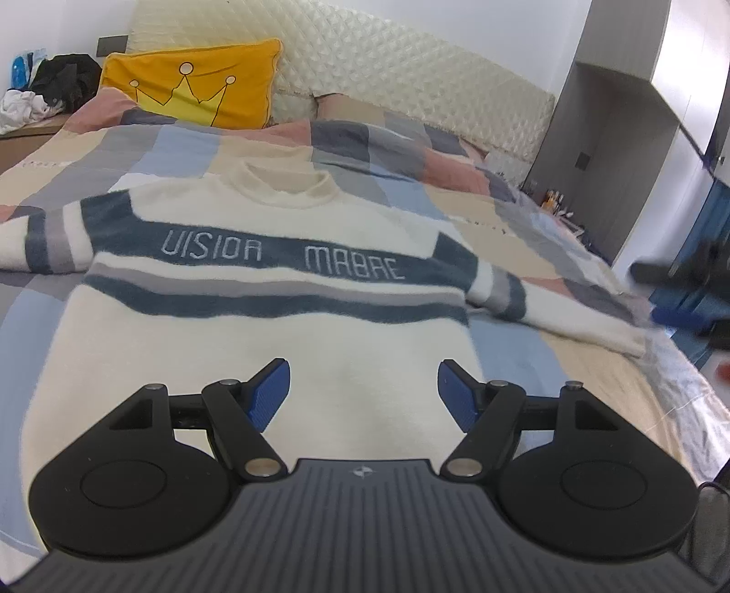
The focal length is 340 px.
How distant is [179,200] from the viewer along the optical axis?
50.4cm

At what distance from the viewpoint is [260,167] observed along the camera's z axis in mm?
615

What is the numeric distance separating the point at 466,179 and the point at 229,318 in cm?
98.2

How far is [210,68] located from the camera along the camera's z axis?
90.7cm

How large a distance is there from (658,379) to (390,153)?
95.5cm

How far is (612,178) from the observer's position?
4.927 feet

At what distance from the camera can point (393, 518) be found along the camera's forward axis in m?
0.048

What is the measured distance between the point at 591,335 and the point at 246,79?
123.9 cm

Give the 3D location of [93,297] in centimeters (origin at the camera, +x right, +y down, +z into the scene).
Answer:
(-28.8, 0.8, 27.5)

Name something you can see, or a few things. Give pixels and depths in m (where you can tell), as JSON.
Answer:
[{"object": "quilted headboard", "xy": [411, 78], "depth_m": 1.215}, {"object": "yellow crown-print cushion", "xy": [192, 87], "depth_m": 0.906}, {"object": "bed", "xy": [561, 237]}]

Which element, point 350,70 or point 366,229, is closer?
point 366,229

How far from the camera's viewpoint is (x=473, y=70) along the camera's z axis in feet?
4.111

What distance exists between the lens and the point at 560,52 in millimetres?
1309

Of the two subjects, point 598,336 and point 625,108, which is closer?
point 598,336

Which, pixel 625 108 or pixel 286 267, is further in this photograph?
pixel 625 108

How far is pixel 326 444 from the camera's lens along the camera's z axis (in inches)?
9.97

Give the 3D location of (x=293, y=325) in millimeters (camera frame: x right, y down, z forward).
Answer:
(-77, 37, 349)

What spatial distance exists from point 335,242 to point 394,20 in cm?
122.4
